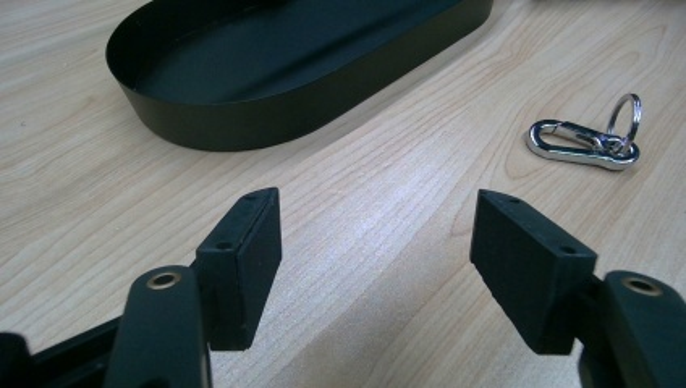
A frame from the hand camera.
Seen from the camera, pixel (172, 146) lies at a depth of 19.1cm.
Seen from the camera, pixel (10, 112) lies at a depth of 21.7cm.
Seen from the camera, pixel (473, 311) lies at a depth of 12.9cm.
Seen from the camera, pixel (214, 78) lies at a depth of 22.5cm.
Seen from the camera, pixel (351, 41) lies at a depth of 24.8cm.
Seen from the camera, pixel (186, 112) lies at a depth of 16.7cm.
